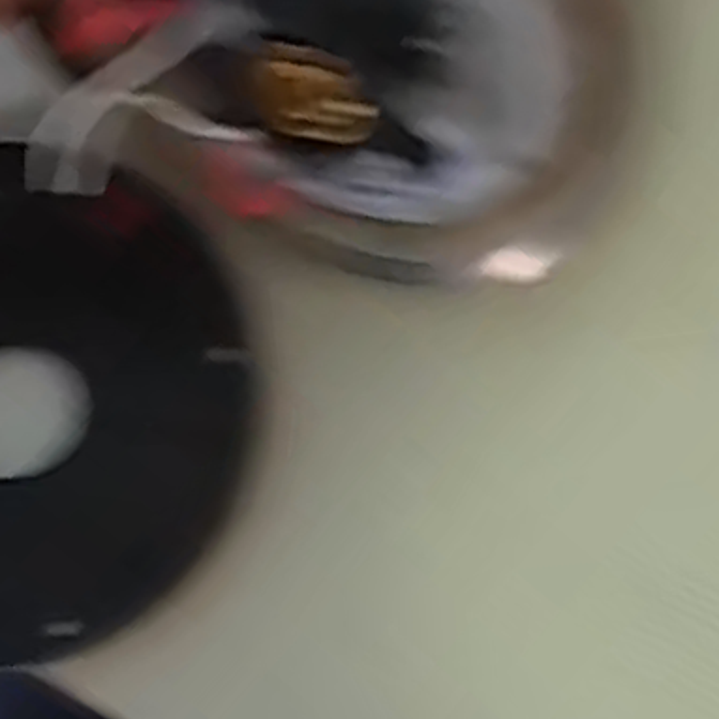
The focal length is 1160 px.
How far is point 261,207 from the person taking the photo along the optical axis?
0.315 meters

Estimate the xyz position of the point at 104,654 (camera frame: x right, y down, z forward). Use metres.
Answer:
(-0.068, 0.079, 0.309)

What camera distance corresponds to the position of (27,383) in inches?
13.34

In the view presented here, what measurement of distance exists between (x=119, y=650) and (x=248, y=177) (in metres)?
0.129

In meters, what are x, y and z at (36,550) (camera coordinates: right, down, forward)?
(-0.087, 0.052, 0.319)

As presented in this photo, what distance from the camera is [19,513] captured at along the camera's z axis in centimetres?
32.6

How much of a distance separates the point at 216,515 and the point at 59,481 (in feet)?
0.145

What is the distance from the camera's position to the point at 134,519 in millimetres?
325

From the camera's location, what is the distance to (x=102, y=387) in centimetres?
34.0

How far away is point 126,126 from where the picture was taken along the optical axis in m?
0.300

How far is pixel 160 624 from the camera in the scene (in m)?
0.314

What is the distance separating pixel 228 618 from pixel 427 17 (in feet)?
0.532

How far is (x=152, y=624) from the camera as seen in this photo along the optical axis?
31.4 centimetres

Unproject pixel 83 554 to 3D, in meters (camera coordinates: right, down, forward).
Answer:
(-0.075, 0.054, 0.319)

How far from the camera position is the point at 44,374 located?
1.117 ft

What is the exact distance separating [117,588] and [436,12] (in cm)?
16.8

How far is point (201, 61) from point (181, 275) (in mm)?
78
